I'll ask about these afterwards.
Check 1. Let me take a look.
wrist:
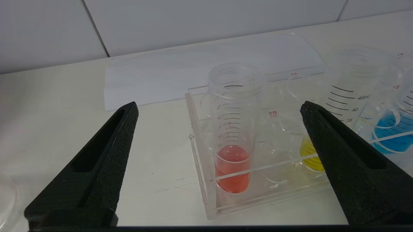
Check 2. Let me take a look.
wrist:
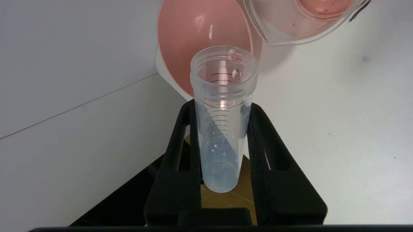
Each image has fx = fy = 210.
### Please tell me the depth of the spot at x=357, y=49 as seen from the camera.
About 21.7 cm.

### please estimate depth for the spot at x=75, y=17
About 26.1 cm.

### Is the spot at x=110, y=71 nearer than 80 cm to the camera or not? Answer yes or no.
Yes.

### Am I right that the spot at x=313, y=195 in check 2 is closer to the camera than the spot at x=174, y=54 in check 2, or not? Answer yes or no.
Yes.

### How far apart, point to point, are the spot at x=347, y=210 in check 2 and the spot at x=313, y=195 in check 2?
About 32.4 cm.

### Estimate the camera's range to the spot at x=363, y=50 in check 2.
About 21.4 cm.

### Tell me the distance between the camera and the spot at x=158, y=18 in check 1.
About 30.1 cm.

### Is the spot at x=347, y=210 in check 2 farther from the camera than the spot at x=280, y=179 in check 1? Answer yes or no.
Yes.

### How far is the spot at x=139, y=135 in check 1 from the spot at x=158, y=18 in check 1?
About 17.7 cm.

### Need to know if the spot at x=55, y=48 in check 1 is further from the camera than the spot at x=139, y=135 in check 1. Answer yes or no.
Yes.

